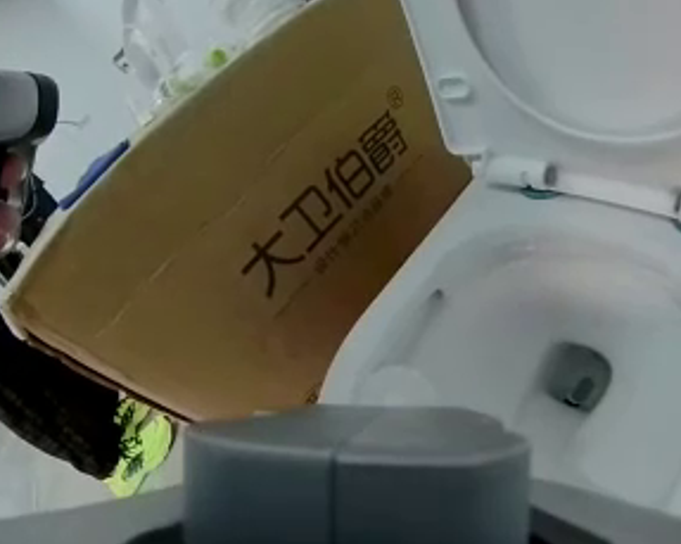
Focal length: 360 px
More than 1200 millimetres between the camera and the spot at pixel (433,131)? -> No.
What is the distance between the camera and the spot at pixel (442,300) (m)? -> 0.414 metres.
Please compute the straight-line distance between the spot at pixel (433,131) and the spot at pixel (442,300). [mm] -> 353 millimetres.
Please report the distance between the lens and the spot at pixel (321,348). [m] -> 0.602 metres.
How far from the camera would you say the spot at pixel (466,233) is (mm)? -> 385 millimetres.
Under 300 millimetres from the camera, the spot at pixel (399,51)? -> No.
